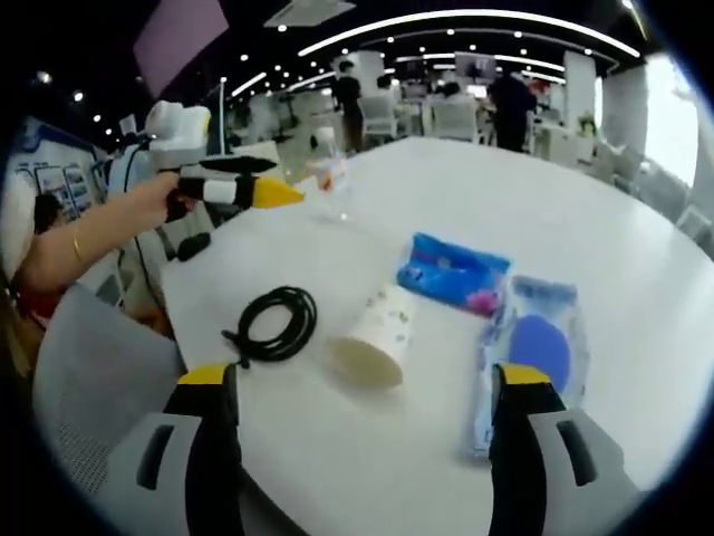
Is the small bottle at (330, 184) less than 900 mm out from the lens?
Yes.

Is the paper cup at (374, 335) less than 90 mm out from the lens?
No.

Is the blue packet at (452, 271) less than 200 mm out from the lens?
No.

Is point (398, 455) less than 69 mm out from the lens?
No.

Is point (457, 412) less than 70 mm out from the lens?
No.

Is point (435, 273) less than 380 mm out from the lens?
Yes.

